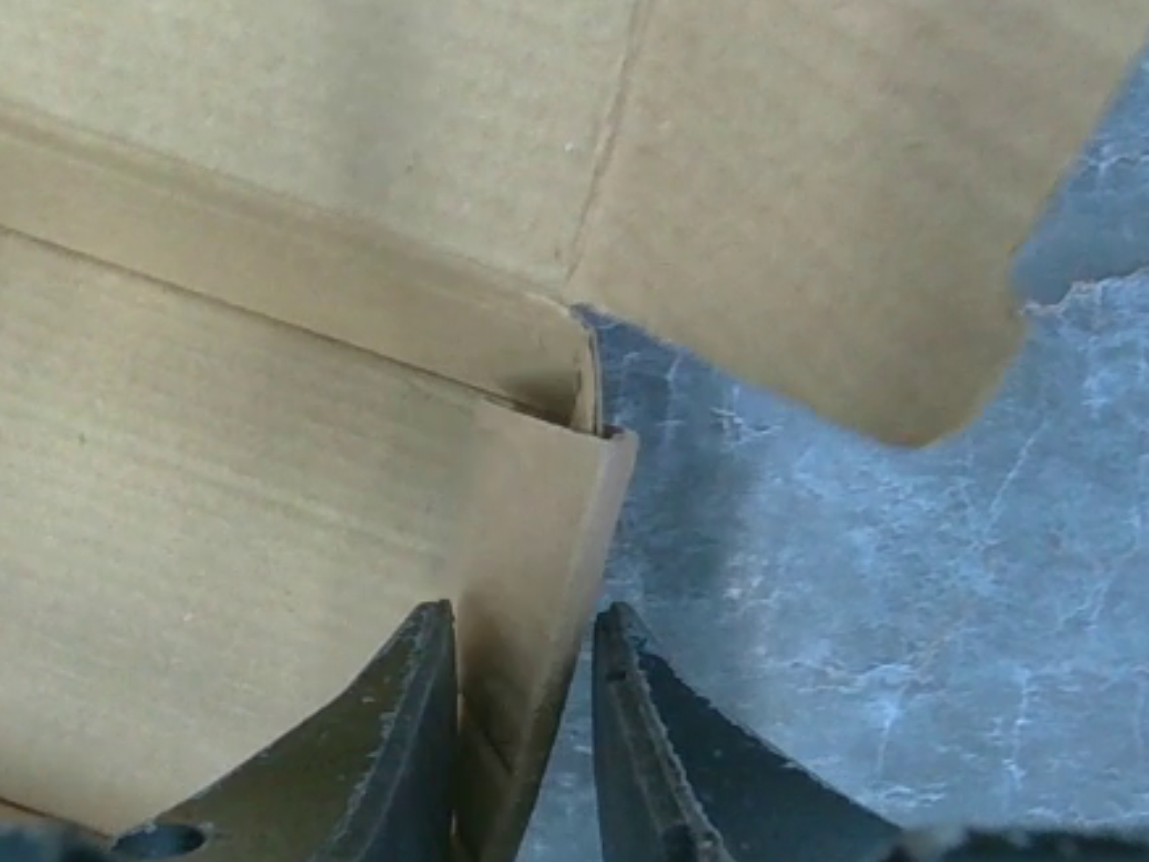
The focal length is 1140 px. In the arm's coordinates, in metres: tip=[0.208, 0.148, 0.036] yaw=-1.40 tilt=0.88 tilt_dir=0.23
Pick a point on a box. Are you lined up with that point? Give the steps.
Box: pixel (51, 211)
Spot straight below the gripper: (523, 625)
Gap right in the picture ≈ -0.069 m
Gap up in the picture ≈ 0.058 m
Picture right, in the arm's axes = (cos(yaw), sin(yaw)) = (cos(-1.40), sin(-1.40)) = (0.170, -0.985)
Picture up, in the arm's axes = (-sin(yaw), cos(yaw)) = (0.985, 0.170)
Move = gap right × picture right + gap up × picture up = -0.069 × (0.170, -0.985) + 0.058 × (0.985, 0.170) = (0.045, 0.078) m
New position = tip + move = (0.208, 0.148) + (0.045, 0.078) = (0.253, 0.226) m
Distance to move = √(0.045² + 0.078²) = 0.090 m
Lined up (within 0.02 m)? 0.090 ≥ 0.02, so no
